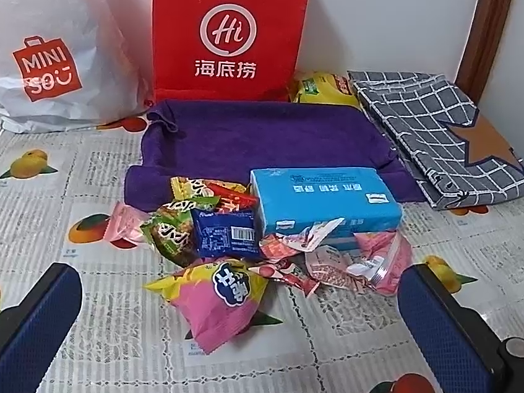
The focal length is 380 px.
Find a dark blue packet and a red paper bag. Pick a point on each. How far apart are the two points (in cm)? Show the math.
Dark blue packet: pixel (224, 233), depth ≈ 33.7 cm
Red paper bag: pixel (229, 25), depth ≈ 54.4 cm
Offset across the image ≈ 26.6 cm
Depth offset = 54.4 − 33.7 = 20.7 cm
Distance = √(offset across the image² + depth offset²) = √(26.6² + 20.7²) = 33.7 cm
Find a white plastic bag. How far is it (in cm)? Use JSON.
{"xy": [44, 49], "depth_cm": 47.2}
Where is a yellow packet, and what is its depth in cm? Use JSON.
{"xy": [322, 87], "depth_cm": 66.6}
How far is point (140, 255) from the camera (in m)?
0.377
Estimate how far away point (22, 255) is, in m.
0.347
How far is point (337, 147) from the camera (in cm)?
57.3
